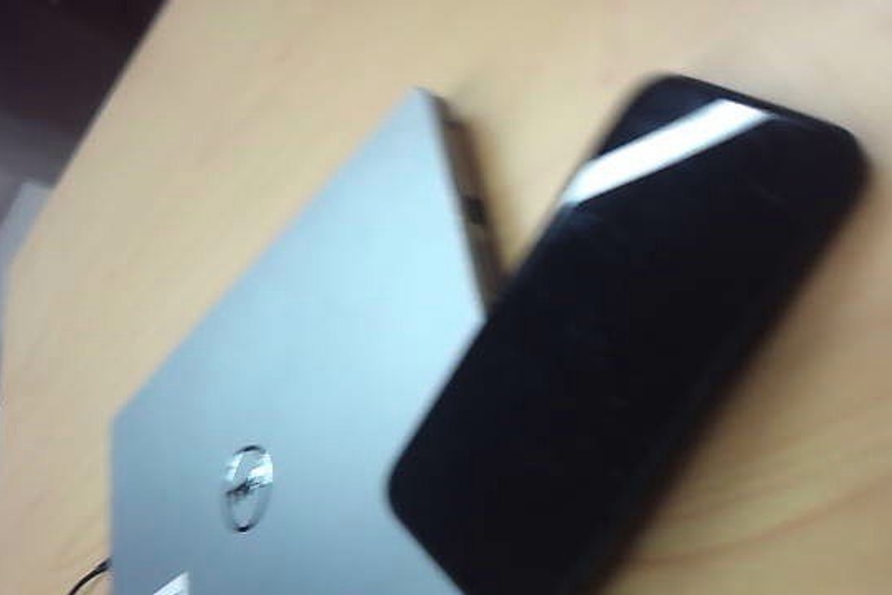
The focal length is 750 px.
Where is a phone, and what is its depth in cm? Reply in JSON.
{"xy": [686, 230], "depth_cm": 21.6}
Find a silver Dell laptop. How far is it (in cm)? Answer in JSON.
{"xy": [268, 571], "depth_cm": 32.6}
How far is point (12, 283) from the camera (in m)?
0.858
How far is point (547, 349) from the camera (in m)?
0.232
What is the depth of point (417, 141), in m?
0.304
